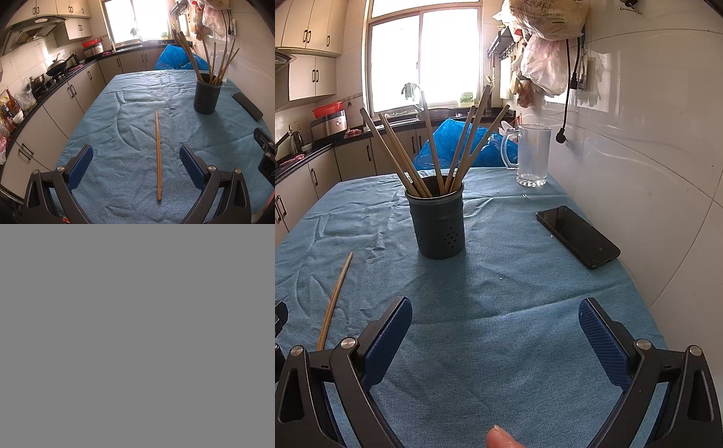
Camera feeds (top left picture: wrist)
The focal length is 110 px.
How far from the camera would you say the blue cloth located at [130, 121] is? Use a full sentence.
In camera coordinates, the blue cloth located at [130, 121] has a depth of 12.0 inches.
Looking at this photo, what's the depth of the spot at pixel [94, 113]? Use a full sentence.
The range from the camera to the spot at pixel [94, 113] is 14.4 inches.
Find the depth of the spot at pixel [210, 147]. Use a full sentence.
Measured from the camera, the spot at pixel [210, 147] is 7.5 inches away.
Estimate the distance from the camera to the spot at pixel [60, 58]. Use a full sentence.
In camera coordinates, the spot at pixel [60, 58] has a depth of 47.8 inches.
